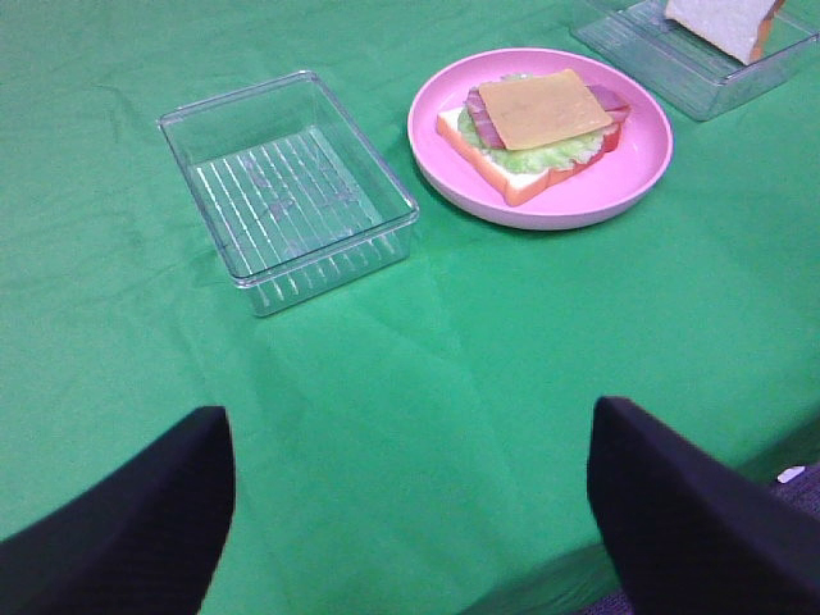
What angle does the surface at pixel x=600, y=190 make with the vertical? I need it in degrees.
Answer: 86 degrees
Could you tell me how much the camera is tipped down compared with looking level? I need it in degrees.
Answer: 54 degrees
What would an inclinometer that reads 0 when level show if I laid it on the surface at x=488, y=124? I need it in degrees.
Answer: 8 degrees
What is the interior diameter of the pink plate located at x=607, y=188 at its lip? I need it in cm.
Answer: 20 centimeters
